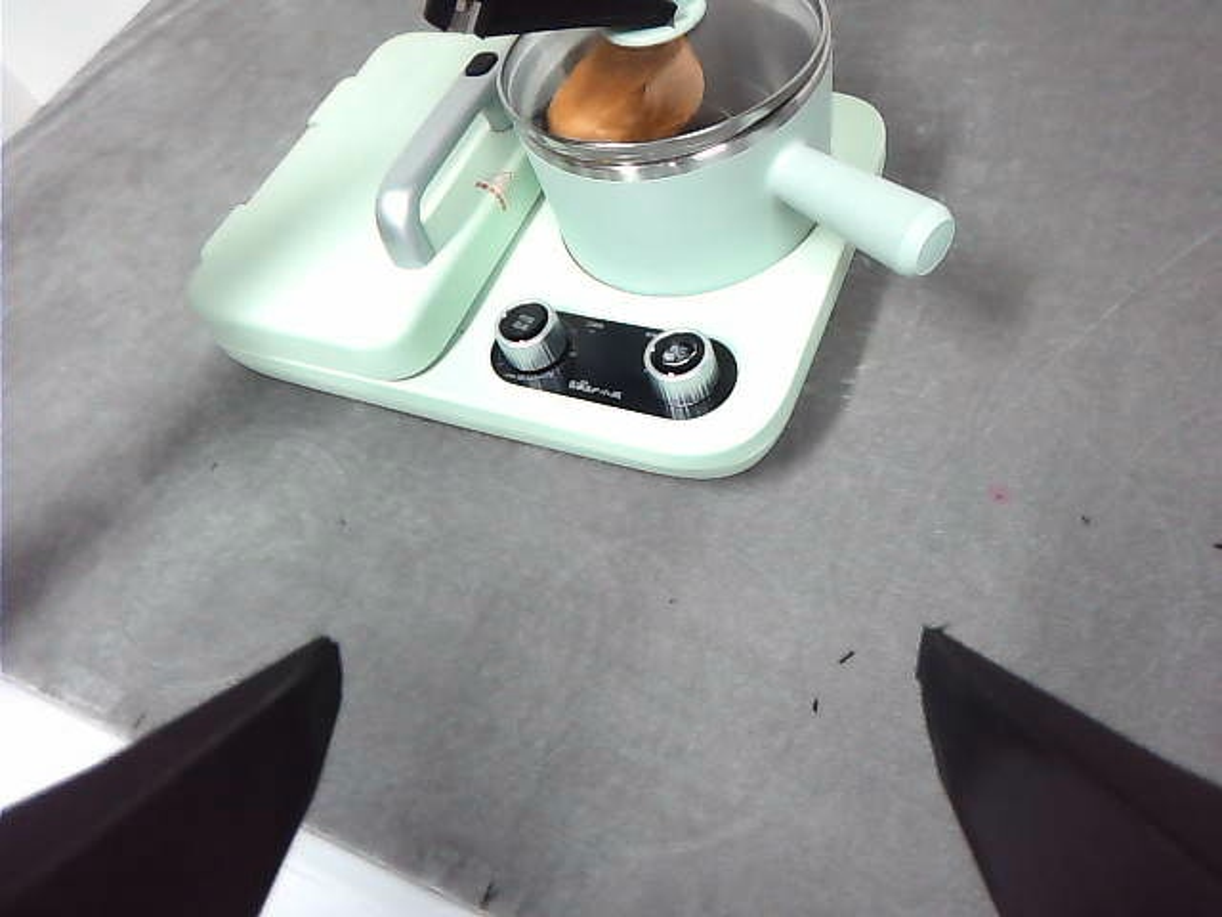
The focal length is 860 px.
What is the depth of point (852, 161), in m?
0.474
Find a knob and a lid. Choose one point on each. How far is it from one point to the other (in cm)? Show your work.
Knob: at (531, 339), depth ~ 42.7 cm
Lid: at (298, 281), depth ~ 47.0 cm
Offset across the image ~ 13.6 cm
Depth offset = 47.0 - 42.7 = 4.3 cm
Total distance = sqrt(offset across the image**2 + depth offset**2) = sqrt(13.6**2 + 4.3**2) = 14.3 cm
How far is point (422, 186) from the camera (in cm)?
44.0
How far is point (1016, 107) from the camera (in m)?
0.539
